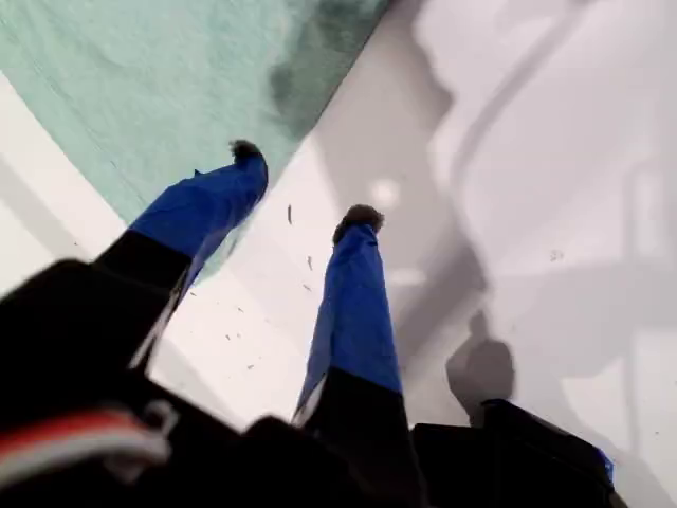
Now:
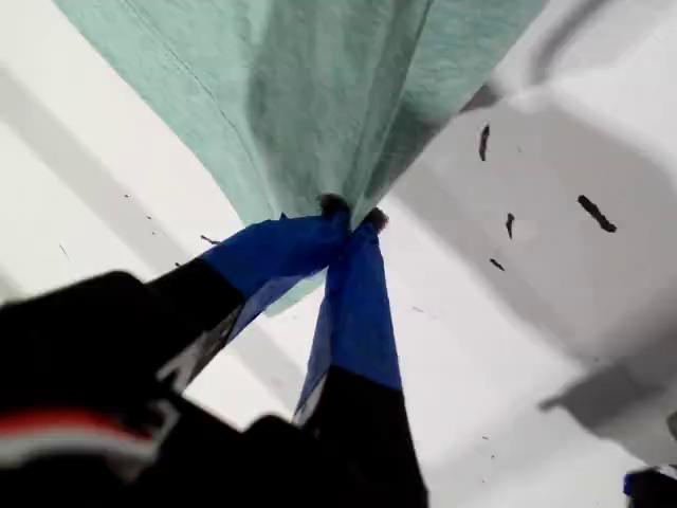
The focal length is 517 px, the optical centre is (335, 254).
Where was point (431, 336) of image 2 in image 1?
[269, 327]
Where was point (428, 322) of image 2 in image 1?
[266, 316]
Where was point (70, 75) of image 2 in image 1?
[31, 150]
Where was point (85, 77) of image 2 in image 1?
[41, 152]
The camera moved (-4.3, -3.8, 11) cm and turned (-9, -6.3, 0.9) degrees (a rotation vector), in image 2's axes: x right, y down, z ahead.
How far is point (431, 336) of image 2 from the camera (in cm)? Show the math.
Match in image 1: (269, 327)
Lens distortion: small
With the camera's turn undone = (269, 327) rotated by (9, 6.3, -0.9) degrees = (327, 246)
Shift in x = 327 - 431 = -104 px
Pixels from centre = 327 - 335 = -8 px
Depth = (focal length × move right - pixels from centre × move ahead) / shift = (517 × (-4.3) - (-8) × 11) / (-104) = (-2223.1 - (-88)) / (-104) = -2135.1 / (-104) = 20.5 cm
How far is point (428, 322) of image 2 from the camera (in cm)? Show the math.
Match in image 1: (266, 316)
Lens distortion: small
With the camera's turn undone = (266, 316) rotated by (9, 6.3, -0.9) degrees = (324, 235)
Shift in x = 324 - 428 = -104 px
Pixels from centre = 324 - 335 = -11 px
Depth = (focal length × move right - pixels from centre × move ahead) / shift = (517 × (-4.3) - (-11) × 11) / (-104) = (-2223.1 - (-121)) / (-104) = -2102.1 / (-104) = 20.2 cm
